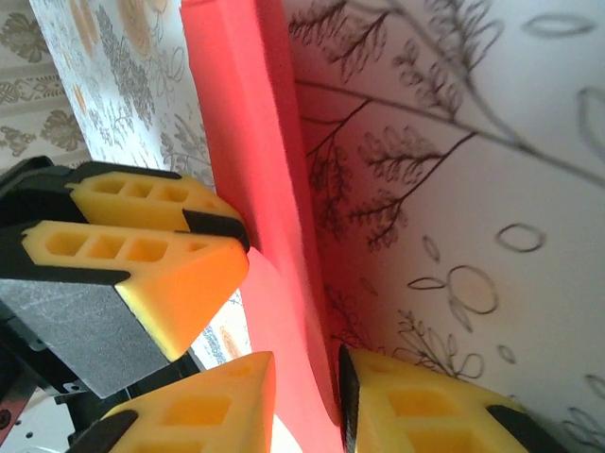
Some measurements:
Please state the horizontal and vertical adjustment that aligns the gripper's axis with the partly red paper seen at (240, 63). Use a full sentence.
The gripper should go 16 mm to the left and 70 mm up.
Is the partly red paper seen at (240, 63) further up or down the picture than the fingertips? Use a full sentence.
In the picture, the partly red paper seen at (240, 63) appears further up.
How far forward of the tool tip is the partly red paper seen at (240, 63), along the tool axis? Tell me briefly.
Roughly 25 mm.
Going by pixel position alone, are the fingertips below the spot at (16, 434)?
No.
